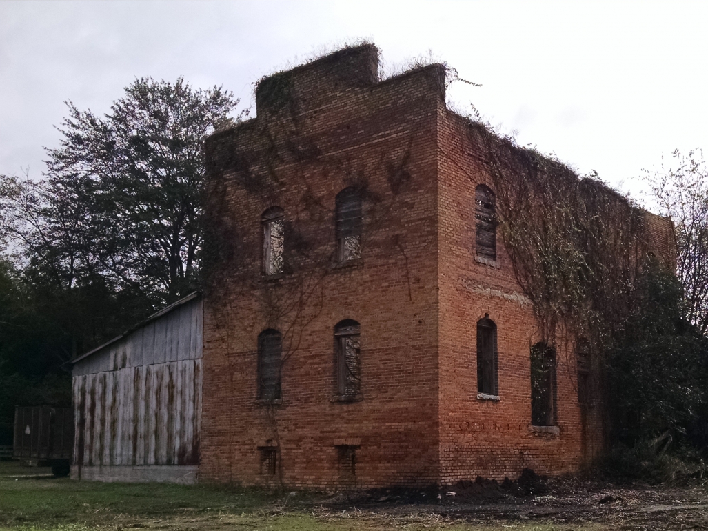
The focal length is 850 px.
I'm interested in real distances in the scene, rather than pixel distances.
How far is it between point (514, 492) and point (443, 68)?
8825 millimetres

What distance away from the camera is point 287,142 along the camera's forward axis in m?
20.0

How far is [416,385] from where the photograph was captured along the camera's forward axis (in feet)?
55.2

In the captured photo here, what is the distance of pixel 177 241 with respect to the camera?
35.5 metres

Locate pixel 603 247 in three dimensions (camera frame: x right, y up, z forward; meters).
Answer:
(6.62, 0.47, 22.57)

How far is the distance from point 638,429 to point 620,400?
0.87m

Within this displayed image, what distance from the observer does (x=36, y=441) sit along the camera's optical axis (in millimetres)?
25016

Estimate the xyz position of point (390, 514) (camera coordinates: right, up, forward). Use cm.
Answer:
(61, -414, 1419)

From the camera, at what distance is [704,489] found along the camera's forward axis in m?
17.8

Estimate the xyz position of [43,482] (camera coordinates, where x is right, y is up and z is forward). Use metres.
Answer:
(-8.11, -5.66, 22.43)

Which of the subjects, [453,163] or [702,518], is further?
[453,163]

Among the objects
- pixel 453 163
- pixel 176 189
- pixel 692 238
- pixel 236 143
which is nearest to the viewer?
pixel 453 163

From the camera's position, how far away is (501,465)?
17.8 meters

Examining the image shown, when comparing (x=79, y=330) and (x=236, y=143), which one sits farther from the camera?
(x=79, y=330)

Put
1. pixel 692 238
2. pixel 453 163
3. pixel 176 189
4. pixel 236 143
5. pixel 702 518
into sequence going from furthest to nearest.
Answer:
1. pixel 176 189
2. pixel 692 238
3. pixel 236 143
4. pixel 453 163
5. pixel 702 518

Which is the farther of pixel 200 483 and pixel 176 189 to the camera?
pixel 176 189

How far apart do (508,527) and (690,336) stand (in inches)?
496

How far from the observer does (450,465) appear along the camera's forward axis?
16.5 metres

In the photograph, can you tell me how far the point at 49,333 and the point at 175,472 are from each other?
1968 centimetres

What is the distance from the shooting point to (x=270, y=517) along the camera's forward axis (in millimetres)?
14048

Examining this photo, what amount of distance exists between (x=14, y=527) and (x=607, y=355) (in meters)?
15.1

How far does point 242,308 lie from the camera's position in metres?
20.3

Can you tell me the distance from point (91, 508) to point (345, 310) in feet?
20.7
